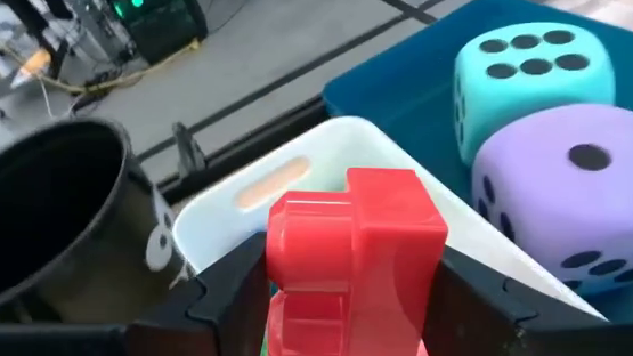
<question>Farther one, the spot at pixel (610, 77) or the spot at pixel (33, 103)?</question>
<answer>spot at pixel (33, 103)</answer>
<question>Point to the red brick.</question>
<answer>(354, 266)</answer>
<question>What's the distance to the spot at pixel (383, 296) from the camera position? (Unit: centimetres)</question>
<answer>8.6</answer>
